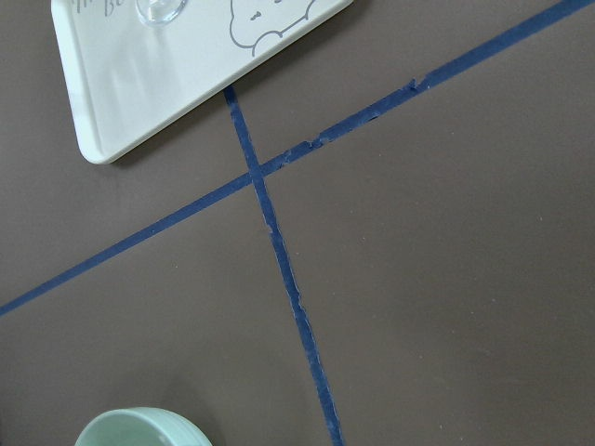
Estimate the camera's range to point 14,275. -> 47.1 centimeters
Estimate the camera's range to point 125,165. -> 40.0 centimeters
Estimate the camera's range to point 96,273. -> 41.0 centimeters
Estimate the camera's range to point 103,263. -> 40.6 centimeters
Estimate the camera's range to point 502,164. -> 25.3 centimeters
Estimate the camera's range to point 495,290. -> 25.0 centimeters
